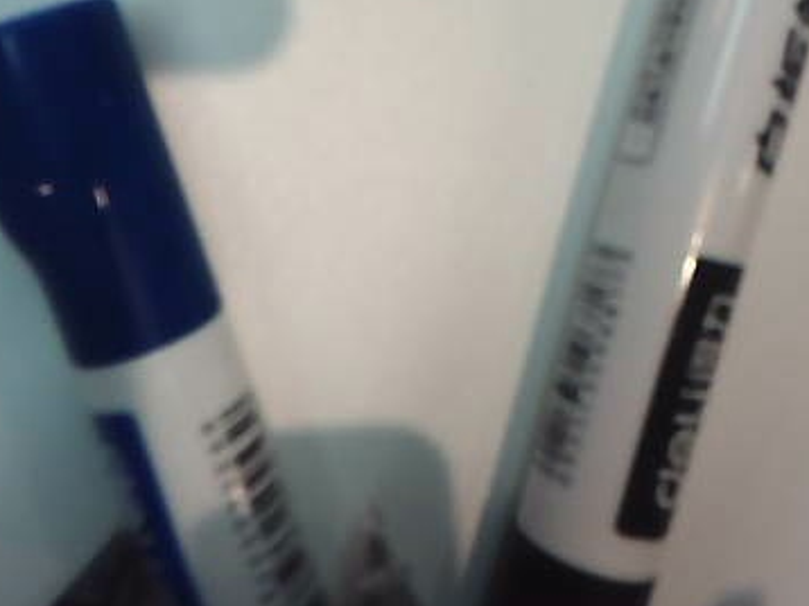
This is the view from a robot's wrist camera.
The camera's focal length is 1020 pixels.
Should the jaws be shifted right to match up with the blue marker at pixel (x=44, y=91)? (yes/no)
no
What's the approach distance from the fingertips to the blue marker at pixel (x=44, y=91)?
Looks like 16mm.
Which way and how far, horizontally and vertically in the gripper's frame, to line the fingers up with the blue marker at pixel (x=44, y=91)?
You'd move 17mm left and 42mm up.
